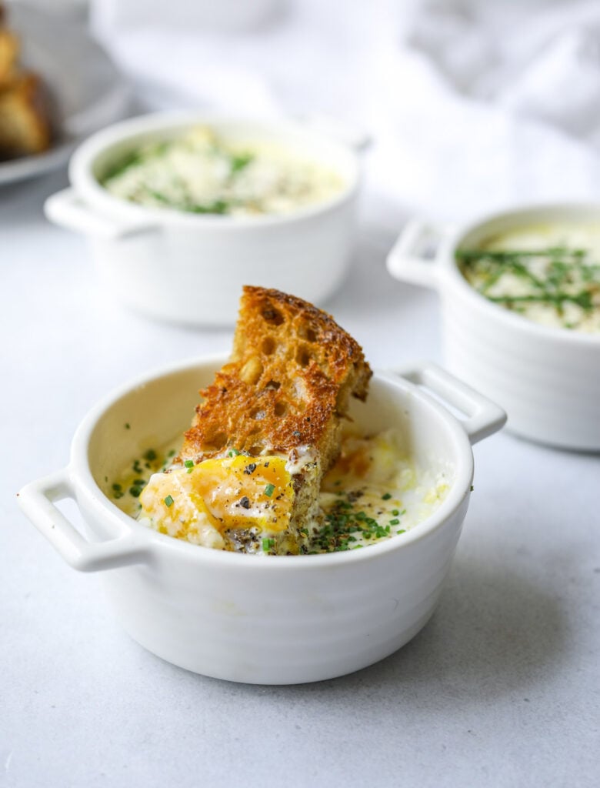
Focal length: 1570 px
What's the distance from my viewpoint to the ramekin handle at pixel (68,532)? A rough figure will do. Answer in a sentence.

The ramekin handle at pixel (68,532) sits about 44 centimeters away.

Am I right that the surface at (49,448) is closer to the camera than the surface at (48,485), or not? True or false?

False.

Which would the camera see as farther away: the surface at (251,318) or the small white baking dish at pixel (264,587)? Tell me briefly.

The surface at (251,318).

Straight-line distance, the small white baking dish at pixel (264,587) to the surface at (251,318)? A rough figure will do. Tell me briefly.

Best guess: 11 centimeters.

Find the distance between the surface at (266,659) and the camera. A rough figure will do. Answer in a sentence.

The depth is 46 centimeters.

